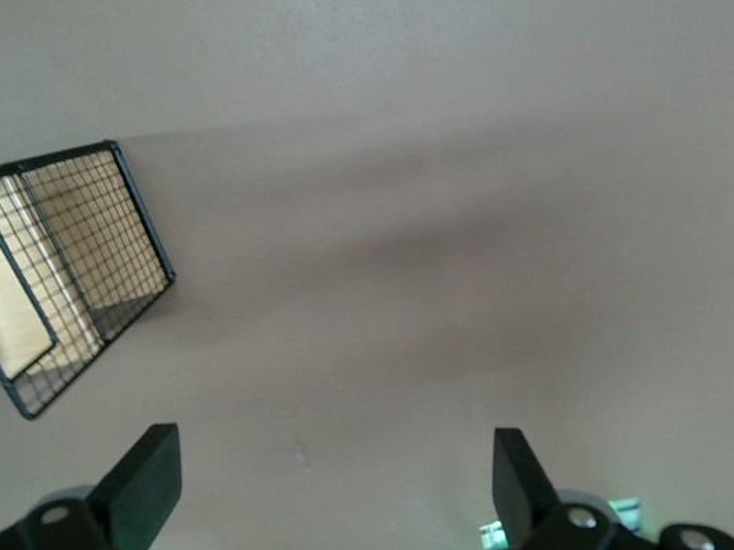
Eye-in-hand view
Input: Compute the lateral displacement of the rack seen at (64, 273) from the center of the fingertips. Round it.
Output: 23cm left
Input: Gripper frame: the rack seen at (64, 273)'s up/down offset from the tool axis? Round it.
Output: 1cm up
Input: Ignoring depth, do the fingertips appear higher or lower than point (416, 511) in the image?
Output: higher
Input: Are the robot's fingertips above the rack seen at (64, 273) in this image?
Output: no
